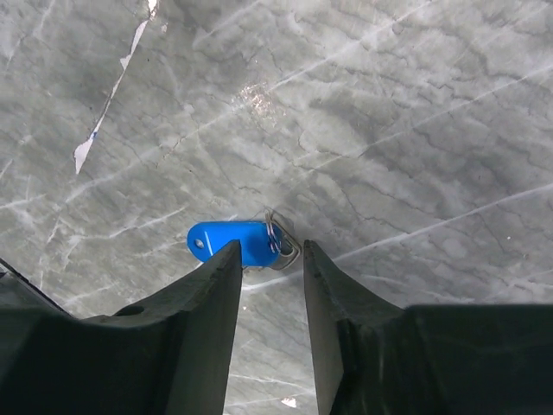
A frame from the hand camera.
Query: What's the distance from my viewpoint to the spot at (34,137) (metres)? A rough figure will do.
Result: 0.17 m
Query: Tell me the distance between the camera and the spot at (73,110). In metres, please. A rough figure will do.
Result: 0.16 m
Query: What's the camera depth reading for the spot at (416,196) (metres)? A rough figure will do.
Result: 0.13 m
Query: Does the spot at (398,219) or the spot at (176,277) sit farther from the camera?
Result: the spot at (176,277)
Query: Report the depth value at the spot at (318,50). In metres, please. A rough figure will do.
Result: 0.12 m
